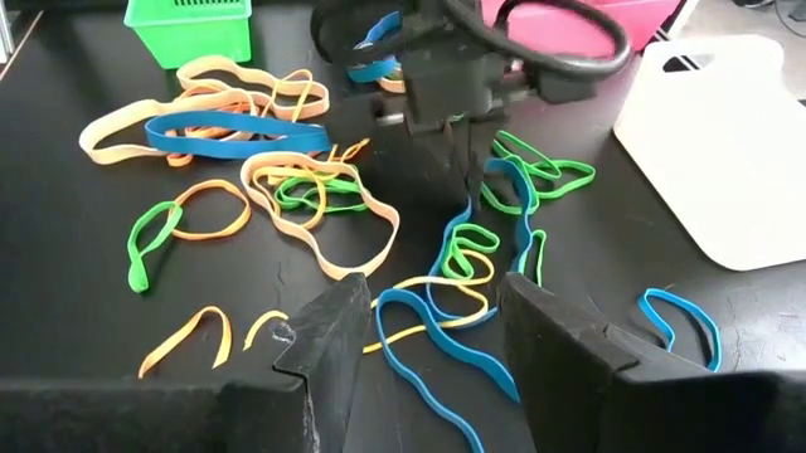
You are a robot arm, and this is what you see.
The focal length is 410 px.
Is the green basket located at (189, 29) located at the right of the gripper, in this picture? Yes or no? -> no
How far is the strap located at (164, 350) displaced sideways from the gripper fingers? Roughly is fine. Answer in a sentence. -> Centering the tool tip on the strap located at (164, 350) calls for a sideways translation of 157 mm left.
How far ahead of your fingertips is the strap located at (164, 350), counting only the way the gripper faces? Roughly is fine. Answer in a sentence. -> The along-axis distance from the fingertips to the strap located at (164, 350) works out to 111 mm.
Would moving the gripper 600 mm in its pointing direction leave it still before the green basket? Yes or no? -> no
